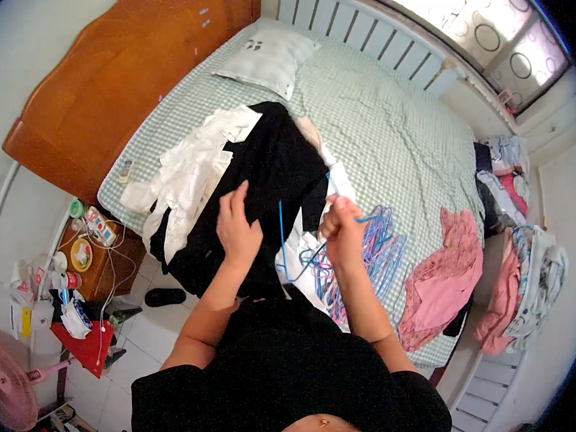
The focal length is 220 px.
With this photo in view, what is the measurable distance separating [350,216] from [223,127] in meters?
0.69

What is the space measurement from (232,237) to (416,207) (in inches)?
38.59

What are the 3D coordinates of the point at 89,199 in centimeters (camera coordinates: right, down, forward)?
(-94.3, -7.7, 74.1)

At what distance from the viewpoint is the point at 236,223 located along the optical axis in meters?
0.38

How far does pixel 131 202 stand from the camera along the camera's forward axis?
77.3cm

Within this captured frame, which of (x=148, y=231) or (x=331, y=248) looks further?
(x=148, y=231)

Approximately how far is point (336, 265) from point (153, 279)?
1.30 metres

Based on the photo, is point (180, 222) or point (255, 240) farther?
point (180, 222)

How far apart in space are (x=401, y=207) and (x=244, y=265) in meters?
0.89

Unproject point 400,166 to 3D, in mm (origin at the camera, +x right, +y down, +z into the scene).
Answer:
(598, -257, 1049)

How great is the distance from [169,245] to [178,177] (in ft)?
0.88

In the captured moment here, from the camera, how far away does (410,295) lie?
900mm

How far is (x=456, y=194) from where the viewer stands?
106.7 centimetres

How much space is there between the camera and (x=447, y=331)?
2.887 feet

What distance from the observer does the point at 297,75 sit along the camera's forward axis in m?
1.09

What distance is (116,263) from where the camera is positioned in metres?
0.82

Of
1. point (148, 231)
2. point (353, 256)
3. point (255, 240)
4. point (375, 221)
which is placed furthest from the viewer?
point (375, 221)

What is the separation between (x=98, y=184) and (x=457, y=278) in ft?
6.31

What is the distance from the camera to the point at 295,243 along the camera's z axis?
843mm

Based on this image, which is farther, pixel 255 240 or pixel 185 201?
pixel 185 201

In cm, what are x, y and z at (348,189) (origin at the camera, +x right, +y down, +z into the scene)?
(26.5, -11.5, 94.8)

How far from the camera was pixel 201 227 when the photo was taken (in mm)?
681

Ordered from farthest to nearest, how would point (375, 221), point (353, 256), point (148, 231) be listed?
1. point (375, 221)
2. point (148, 231)
3. point (353, 256)
